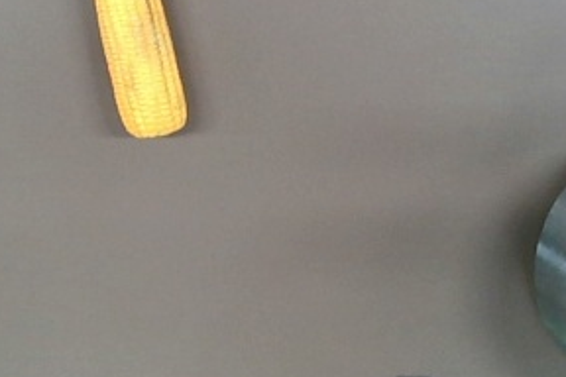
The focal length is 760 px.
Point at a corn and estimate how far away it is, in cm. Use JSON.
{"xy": [134, 28], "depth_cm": 53.2}
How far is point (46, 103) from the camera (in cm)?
58.2
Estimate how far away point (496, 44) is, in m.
0.592
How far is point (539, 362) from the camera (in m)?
0.652
